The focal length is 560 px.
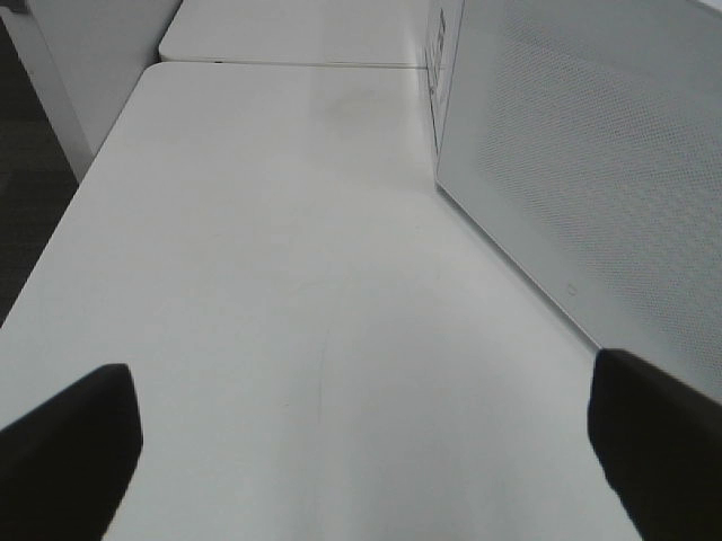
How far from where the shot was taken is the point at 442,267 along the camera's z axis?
480 mm

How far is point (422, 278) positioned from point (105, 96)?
393 millimetres

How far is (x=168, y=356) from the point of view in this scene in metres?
0.415

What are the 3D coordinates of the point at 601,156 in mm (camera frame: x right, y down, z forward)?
(153, -57, 353)

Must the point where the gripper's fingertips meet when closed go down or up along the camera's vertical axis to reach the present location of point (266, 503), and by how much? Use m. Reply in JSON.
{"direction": "down", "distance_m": 0.127}

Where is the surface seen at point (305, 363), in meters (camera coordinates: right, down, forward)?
(-0.040, 0.087, 0.413)

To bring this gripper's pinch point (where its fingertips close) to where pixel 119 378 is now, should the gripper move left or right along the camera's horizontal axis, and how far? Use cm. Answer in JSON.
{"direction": "left", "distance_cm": 4.8}

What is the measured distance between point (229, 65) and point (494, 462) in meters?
0.554

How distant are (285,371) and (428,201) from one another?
0.222 meters

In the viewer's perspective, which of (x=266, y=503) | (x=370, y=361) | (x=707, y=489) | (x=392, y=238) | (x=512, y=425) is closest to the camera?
(x=707, y=489)

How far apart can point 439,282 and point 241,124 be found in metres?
0.296

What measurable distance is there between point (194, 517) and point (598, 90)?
0.355m

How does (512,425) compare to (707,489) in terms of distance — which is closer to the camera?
(707,489)

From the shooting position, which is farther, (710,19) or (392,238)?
(392,238)

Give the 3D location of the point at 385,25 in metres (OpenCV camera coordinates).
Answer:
(0.037, -0.307, 0.779)

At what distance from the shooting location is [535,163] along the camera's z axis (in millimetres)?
408

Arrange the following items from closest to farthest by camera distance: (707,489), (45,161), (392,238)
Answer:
(707,489) → (392,238) → (45,161)

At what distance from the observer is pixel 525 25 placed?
0.369 meters

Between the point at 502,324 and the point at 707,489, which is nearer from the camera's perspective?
the point at 707,489

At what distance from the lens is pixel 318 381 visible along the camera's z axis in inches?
15.88

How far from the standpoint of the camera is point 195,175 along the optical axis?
55.8cm

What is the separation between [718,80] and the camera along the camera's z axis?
0.276m

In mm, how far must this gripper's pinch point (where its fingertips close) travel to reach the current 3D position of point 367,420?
277

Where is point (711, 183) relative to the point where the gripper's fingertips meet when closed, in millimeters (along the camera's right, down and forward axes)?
(186, -65, 175)

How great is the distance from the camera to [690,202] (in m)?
0.310

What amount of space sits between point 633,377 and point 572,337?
13.87 inches

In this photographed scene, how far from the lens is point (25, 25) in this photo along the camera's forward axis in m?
0.476
